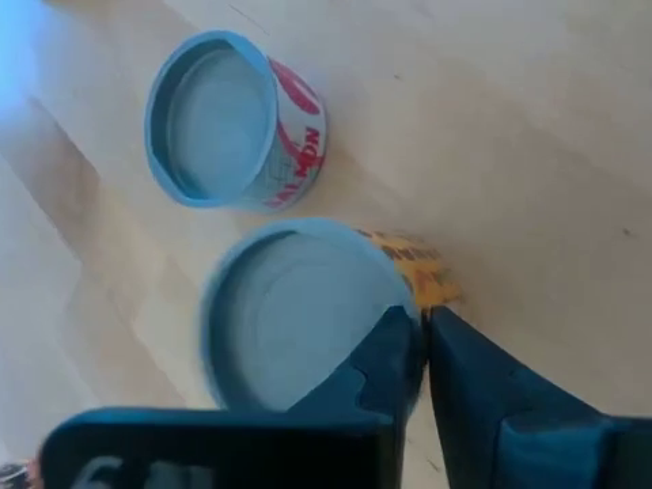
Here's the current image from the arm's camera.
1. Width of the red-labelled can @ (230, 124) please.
6.3 cm
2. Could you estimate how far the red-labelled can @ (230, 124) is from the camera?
14.9 cm
